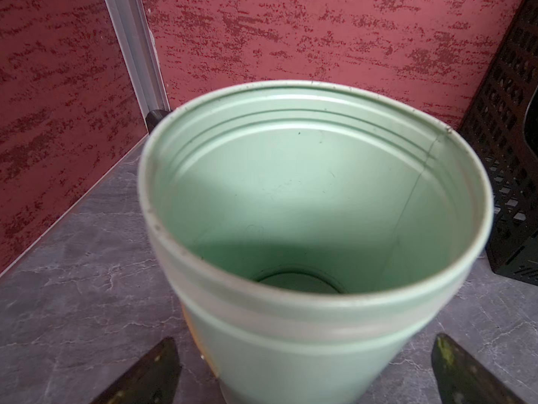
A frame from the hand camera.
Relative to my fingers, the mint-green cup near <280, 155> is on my left.
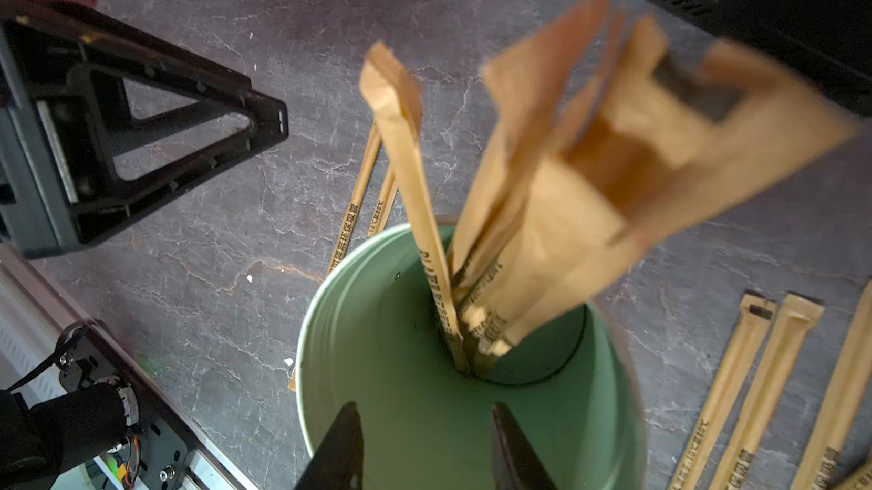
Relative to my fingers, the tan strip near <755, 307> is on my right.
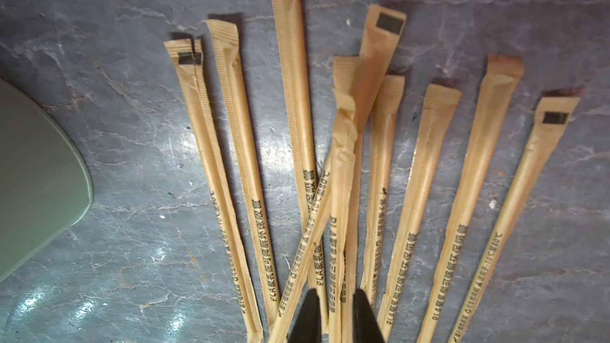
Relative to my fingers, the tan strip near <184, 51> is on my left.
